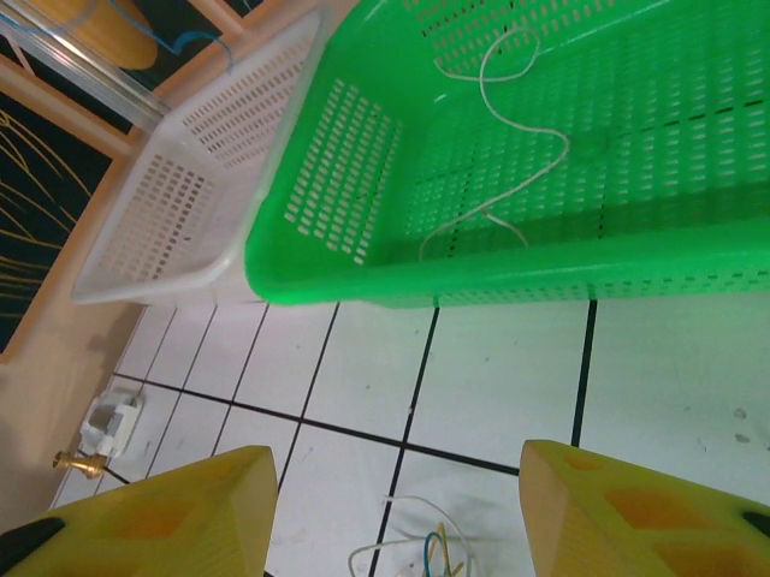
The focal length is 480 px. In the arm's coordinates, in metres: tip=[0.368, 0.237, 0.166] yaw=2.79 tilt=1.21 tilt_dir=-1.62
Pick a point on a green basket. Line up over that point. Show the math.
Green basket: at (653, 207)
Where the gripper would land: (631, 555)
Error right in the picture ~ 0.062 m
Error up in the picture ~ 0.151 m
Picture right, in the arm's axes = (cos(yaw), sin(yaw)) = (cos(2.79), sin(2.79)) = (-0.939, 0.344)
Picture up, in the arm's axes = (-sin(yaw), cos(yaw)) = (-0.344, -0.939)
Move = error right * picture right + error up * picture up = 0.062 * (-0.939, 0.344) + 0.151 * (-0.344, -0.939) = (-0.110, -0.120) m
New position = tip + move = (0.368, 0.237) + (-0.110, -0.120) = (0.258, 0.117) m
Distance to move = sqrt((-0.110)**2 + (-0.120)**2) = 0.163 m
Lined up already (within 0.02 m)? 0.163 >= 0.02, so no
